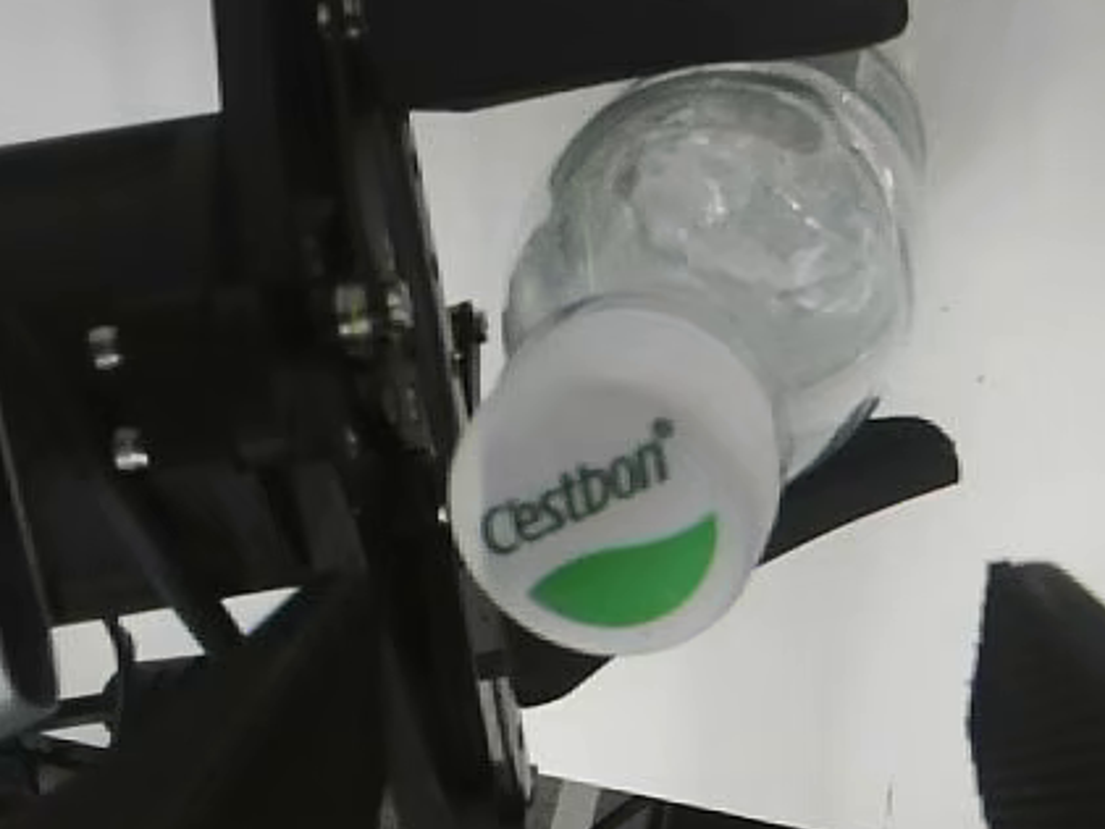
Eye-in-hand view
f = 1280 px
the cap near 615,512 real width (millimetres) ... 31
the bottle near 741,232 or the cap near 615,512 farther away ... bottle
